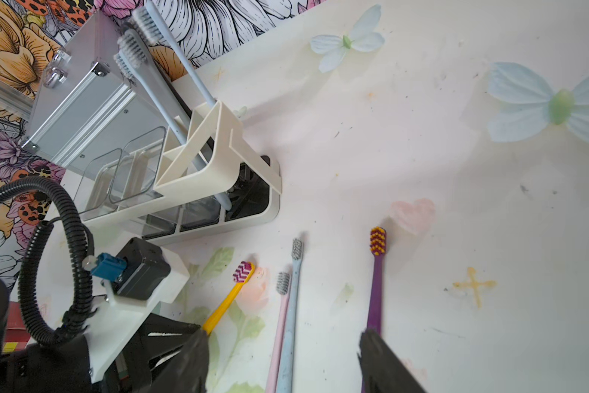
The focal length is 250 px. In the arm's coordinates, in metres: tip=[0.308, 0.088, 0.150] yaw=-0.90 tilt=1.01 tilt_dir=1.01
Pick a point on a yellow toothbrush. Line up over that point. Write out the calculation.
Yellow toothbrush: pixel (244, 272)
Spot straight below the gripper: (368, 335)
Error right in the picture ≈ -0.128 m
Error up in the picture ≈ 0.057 m
Picture right, in the arm's axes = (cos(yaw), sin(yaw)) = (cos(-0.90), sin(-0.90)) = (0.622, -0.783)
Picture up, in the arm's axes = (-sin(yaw), cos(yaw)) = (0.783, 0.622)
Move = error right · picture right + error up · picture up = -0.128 · (0.622, -0.783) + 0.057 · (0.783, 0.622) = (-0.035, 0.136) m
New position = tip + move = (0.308, 0.088) + (-0.035, 0.136) = (0.273, 0.224) m
Length of the move = √((-0.035)² + 0.136²) = 0.140 m
Already lined up (within 0.02 m)? 0.140 ≥ 0.02, so no
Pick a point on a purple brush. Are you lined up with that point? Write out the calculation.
Purple brush: pixel (378, 233)
Spot straight below the gripper: (368, 335)
Error right in the picture ≈ 0.022 m
Error up in the picture ≈ 0.074 m
Picture right, in the arm's axes = (cos(yaw), sin(yaw)) = (cos(-0.90), sin(-0.90)) = (0.622, -0.783)
Picture up, in the arm's axes = (-sin(yaw), cos(yaw)) = (0.783, 0.622)
Move = error right · picture right + error up · picture up = 0.022 · (0.622, -0.783) + 0.074 · (0.783, 0.622) = (0.072, 0.029) m
New position = tip + move = (0.308, 0.088) + (0.072, 0.029) = (0.380, 0.117) m
Length of the move = √(0.072² + 0.029²) = 0.078 m
Lined up (within 0.02 m)? 0.078 ≥ 0.02, so no
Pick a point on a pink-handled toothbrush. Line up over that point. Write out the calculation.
Pink-handled toothbrush: pixel (284, 277)
Spot straight below the gripper: (368, 335)
Error right in the picture ≈ -0.076 m
Error up in the picture ≈ 0.047 m
Picture right, in the arm's axes = (cos(yaw), sin(yaw)) = (cos(-0.90), sin(-0.90)) = (0.622, -0.783)
Picture up, in the arm's axes = (-sin(yaw), cos(yaw)) = (0.783, 0.622)
Move = error right · picture right + error up · picture up = -0.076 · (0.622, -0.783) + 0.047 · (0.783, 0.622) = (-0.010, 0.089) m
New position = tip + move = (0.308, 0.088) + (-0.010, 0.089) = (0.298, 0.177) m
Length of the move = √((-0.010)² + 0.089²) = 0.090 m
Already lined up (within 0.02 m)? 0.090 ≥ 0.02, so no
